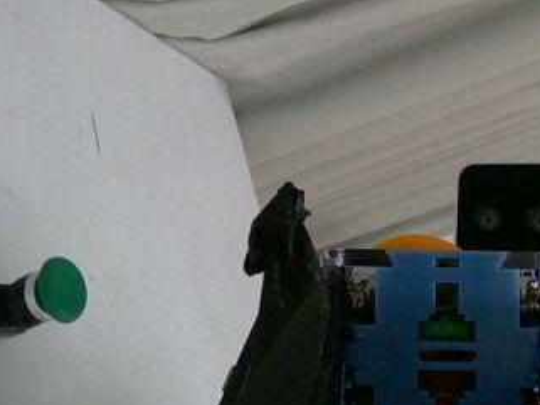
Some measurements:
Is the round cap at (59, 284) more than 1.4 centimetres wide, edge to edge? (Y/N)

Y.

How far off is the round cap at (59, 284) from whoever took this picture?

37.9 centimetres.

